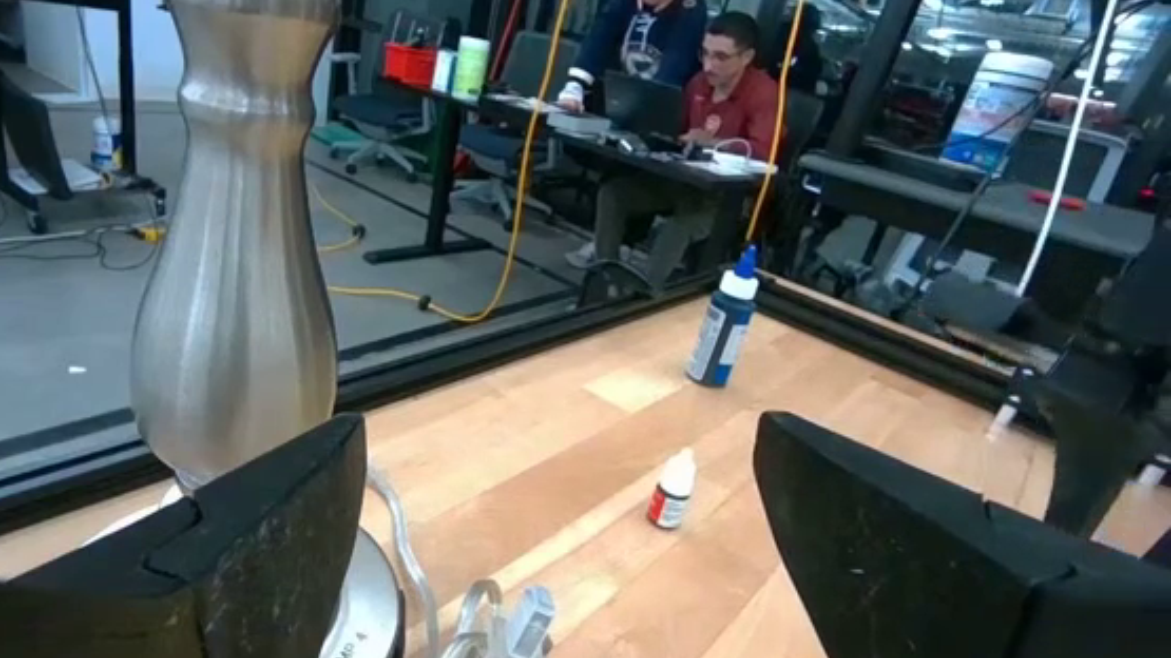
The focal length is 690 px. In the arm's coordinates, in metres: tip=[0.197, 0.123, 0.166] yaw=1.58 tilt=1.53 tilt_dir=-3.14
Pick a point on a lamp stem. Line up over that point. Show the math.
Lamp stem: pixel (239, 220)
Spot straight below the gripper: below the picture
Offset right in the picture: about -0.075 m
Offset up in the picture: about 0.064 m
Picture right, in the arm's axes = (cos(yaw), sin(yaw)) = (cos(1.58), sin(1.58)) = (-0.009, 1.000)
Picture up, in the arm's axes = (-sin(yaw), cos(yaw)) = (-1.000, -0.009)
Move = offset right * picture right + offset up * picture up = -0.075 * (-0.009, 1.000) + 0.064 * (-1.000, -0.009) = (-0.063, -0.076) m
Target = tip + move = (0.197, 0.123) + (-0.063, -0.076) = (0.134, 0.047) m
Length of the move = sqrt((-0.063)^2 + (-0.076)^2) = 0.099 m
Already lined up (within 0.02 m)? 0.099 >= 0.02, so no
